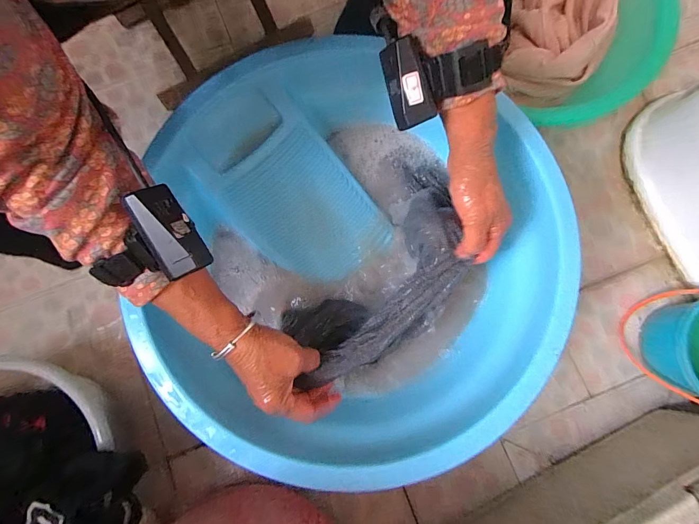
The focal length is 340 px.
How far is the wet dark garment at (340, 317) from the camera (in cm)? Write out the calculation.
Endpoints: (457, 214), (294, 383)
Real size ≈ 28.1 cm
Size in pixels = sqrt((457 - 294)^2 + (383 - 214)^2) = 235 px
Depth = focal length * real size / size in pixels = 340 * 28.1 / 235 = 40.7 cm
